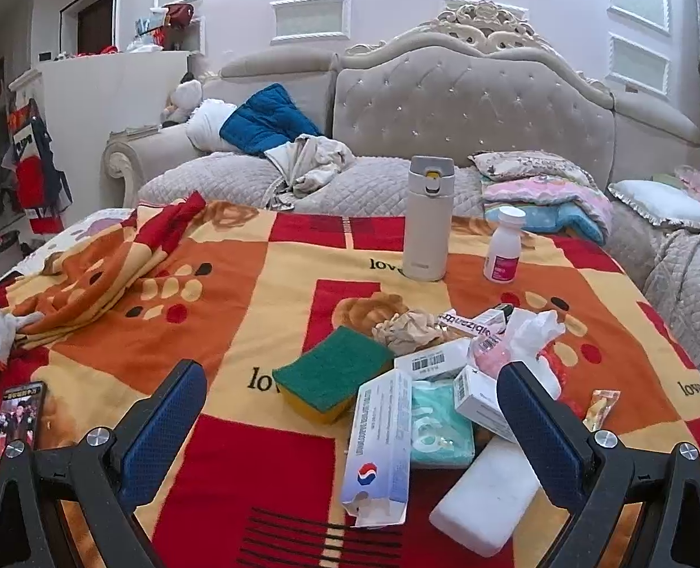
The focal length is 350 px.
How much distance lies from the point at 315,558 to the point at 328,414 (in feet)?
0.400

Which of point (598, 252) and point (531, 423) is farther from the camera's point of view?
point (598, 252)

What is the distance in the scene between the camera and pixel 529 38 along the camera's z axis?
1264mm

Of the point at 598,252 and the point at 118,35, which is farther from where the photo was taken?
the point at 118,35

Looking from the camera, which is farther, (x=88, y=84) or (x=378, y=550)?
(x=88, y=84)

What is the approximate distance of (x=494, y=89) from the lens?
1.311 meters

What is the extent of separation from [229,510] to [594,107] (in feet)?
6.559

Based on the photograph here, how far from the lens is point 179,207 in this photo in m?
0.604

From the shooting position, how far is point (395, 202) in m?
1.131

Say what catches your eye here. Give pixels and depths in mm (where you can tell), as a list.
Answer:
- beige thermos (426, 232): 445 mm
- crumpled tan paper (406, 329): 314 mm
- long medicine box (377, 439): 235 mm
- white pill bottle (502, 252): 455 mm
- phone (18, 420)

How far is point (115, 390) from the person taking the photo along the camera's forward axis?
0.940ft

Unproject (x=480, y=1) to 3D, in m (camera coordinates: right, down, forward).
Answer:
(0.667, -1.435, 1.241)

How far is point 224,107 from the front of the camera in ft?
5.484

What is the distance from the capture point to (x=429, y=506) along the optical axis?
0.218m

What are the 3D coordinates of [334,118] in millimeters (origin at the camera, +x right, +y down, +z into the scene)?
(-79, -848, 1637)

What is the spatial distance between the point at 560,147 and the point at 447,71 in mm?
649

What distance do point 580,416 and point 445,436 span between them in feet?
0.516

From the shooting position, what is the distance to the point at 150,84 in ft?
4.804
